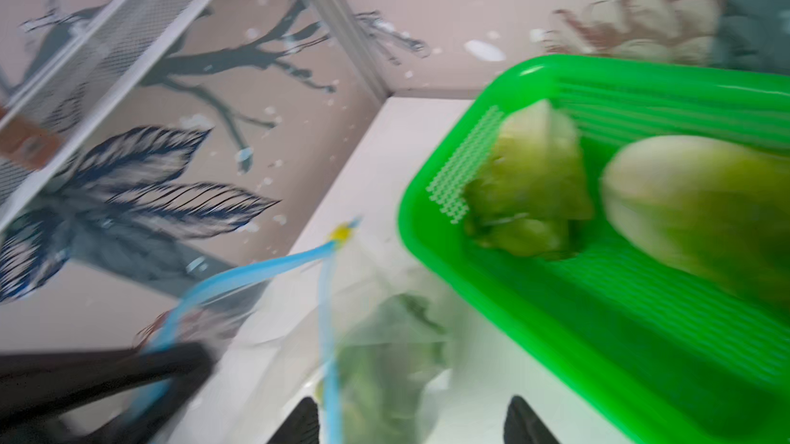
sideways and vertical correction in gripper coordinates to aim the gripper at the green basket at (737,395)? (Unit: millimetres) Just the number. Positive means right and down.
248, 128
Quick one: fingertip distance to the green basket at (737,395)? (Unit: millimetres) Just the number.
298
